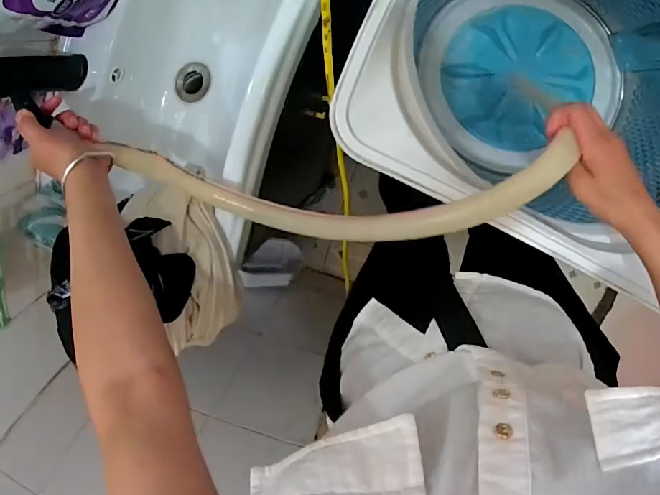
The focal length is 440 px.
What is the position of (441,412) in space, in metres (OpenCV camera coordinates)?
(0.062, 0.094, 0.234)

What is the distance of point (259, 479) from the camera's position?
0.815ft

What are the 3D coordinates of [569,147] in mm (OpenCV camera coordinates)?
(204, -98, 345)

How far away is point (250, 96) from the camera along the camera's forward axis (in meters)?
0.483

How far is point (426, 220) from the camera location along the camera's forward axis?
1.240ft

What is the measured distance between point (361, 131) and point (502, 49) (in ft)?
1.882

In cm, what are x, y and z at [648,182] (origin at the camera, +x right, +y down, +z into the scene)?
(47.3, -12.4, 54.7)

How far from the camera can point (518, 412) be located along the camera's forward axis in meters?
0.210

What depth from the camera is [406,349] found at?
0.385 metres

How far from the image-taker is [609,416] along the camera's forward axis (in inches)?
7.01

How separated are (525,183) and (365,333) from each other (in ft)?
0.708

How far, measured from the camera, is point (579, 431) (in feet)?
0.632

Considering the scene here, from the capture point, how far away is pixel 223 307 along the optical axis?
522 millimetres

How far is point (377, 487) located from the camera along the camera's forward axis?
0.647 ft
